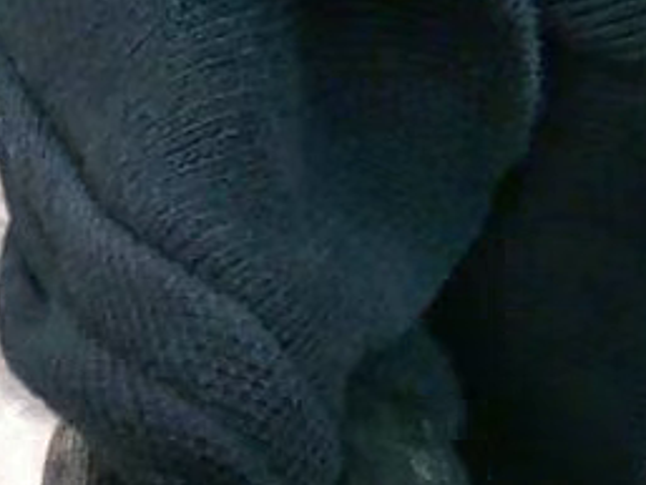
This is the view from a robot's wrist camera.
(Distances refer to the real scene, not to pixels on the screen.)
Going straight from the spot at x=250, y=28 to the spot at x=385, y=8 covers 1 cm.
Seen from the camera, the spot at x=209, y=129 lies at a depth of 7 cm.
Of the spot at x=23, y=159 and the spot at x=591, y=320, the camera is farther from the spot at x=591, y=320.
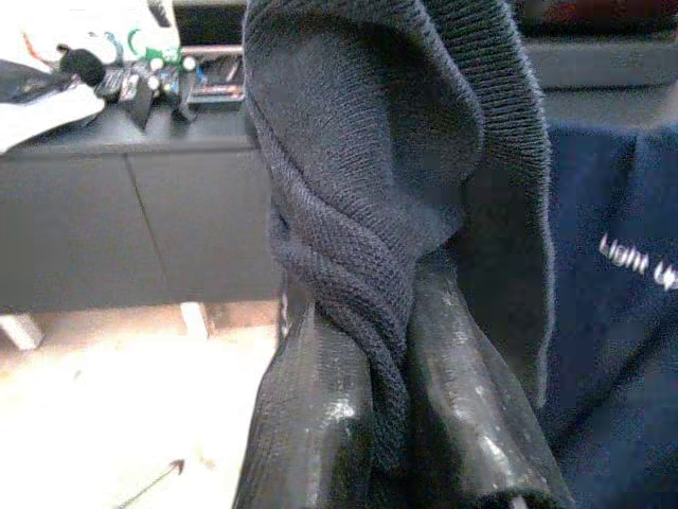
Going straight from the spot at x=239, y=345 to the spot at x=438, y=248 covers 97 cm.
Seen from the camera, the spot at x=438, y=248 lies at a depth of 8 cm.
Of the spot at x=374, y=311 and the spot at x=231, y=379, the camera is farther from the spot at x=231, y=379.
